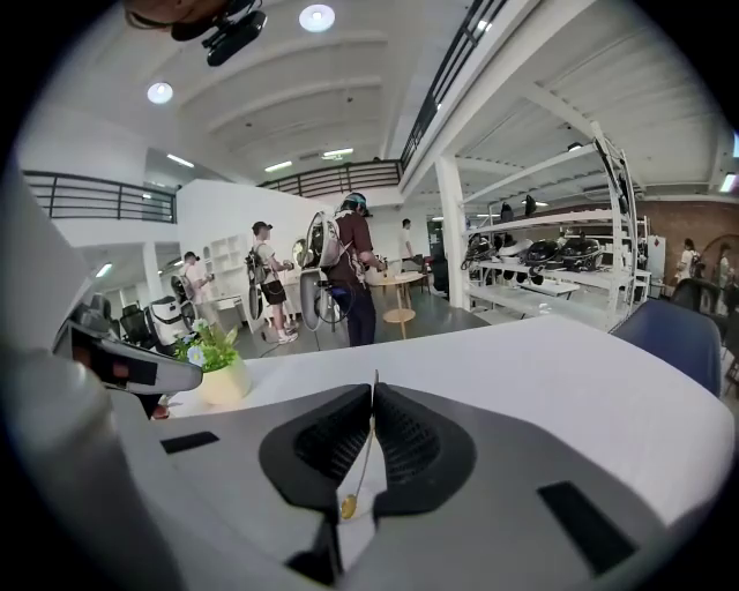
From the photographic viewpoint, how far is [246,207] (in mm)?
3723

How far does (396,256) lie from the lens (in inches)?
300.58

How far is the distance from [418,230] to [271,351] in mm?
7219

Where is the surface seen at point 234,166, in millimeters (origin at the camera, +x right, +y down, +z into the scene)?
(-7564, -7155, 6827)

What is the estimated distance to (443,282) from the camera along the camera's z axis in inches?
190.56

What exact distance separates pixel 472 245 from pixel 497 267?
0.927 meters

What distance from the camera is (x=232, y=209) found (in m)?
3.669

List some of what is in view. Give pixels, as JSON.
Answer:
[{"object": "spoon", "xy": [345, 506]}]

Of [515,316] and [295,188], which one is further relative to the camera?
[295,188]

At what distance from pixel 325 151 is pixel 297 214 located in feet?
24.014

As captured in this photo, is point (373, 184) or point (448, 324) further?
point (373, 184)

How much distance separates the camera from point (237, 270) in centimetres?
403.3

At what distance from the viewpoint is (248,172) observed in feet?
25.955

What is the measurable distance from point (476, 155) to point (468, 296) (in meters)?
3.325

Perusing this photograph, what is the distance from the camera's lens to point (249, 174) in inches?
323.60

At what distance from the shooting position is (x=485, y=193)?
6.609 ft

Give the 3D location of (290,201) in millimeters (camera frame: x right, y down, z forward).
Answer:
(-2058, -2394, 3866)

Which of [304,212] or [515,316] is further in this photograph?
[304,212]
